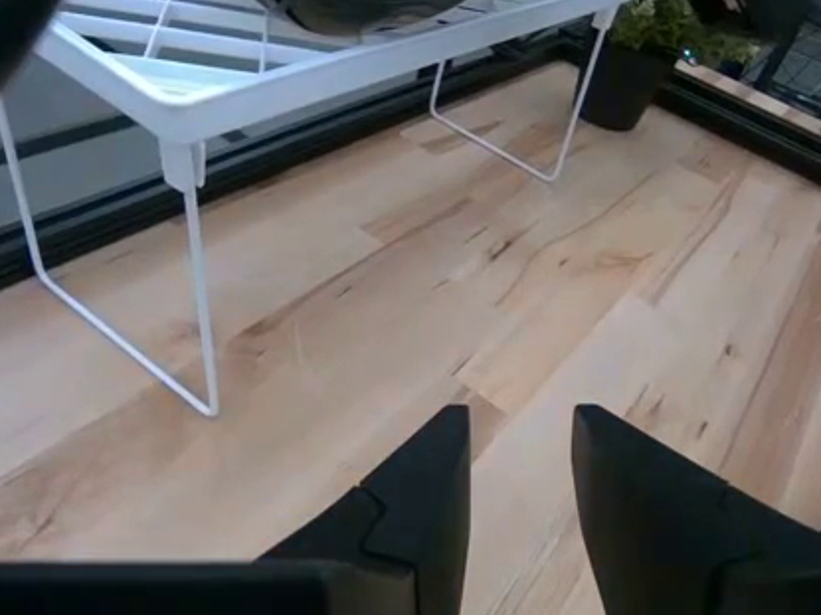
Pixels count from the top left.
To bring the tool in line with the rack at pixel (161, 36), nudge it left.
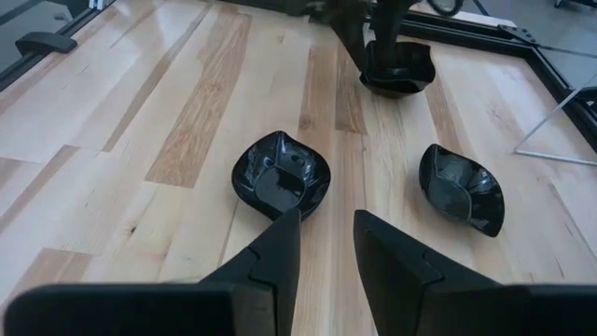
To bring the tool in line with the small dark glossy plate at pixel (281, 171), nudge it left.
